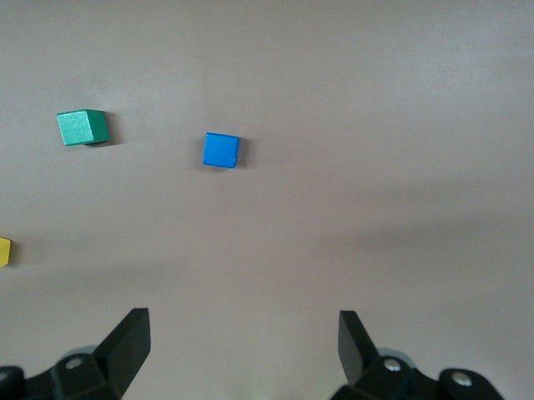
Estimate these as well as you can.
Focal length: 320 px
Query: Width of the blue block at (221, 147) please.
Result: 5.2 cm, roughly.
Query: Depth estimate for the blue block at (221, 147), please.
Result: Around 49.9 cm.
